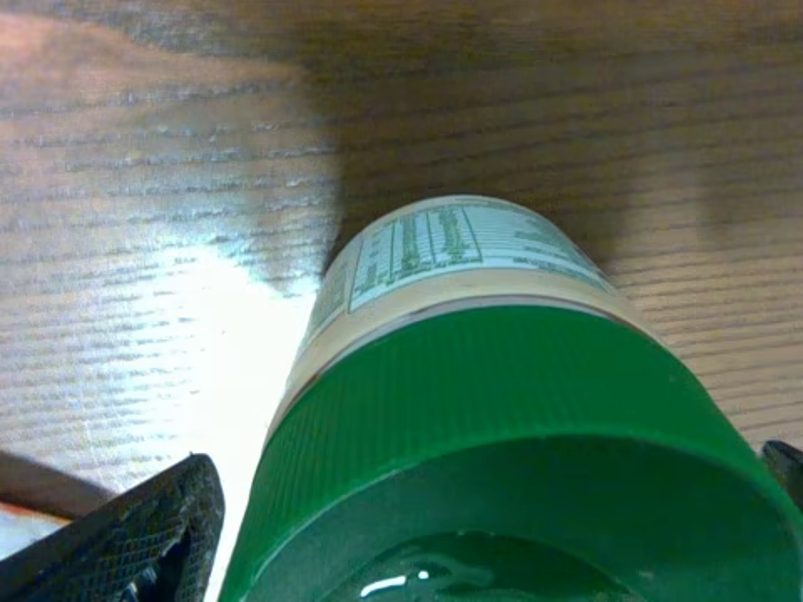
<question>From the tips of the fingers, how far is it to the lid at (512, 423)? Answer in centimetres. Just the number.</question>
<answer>5.0</answer>
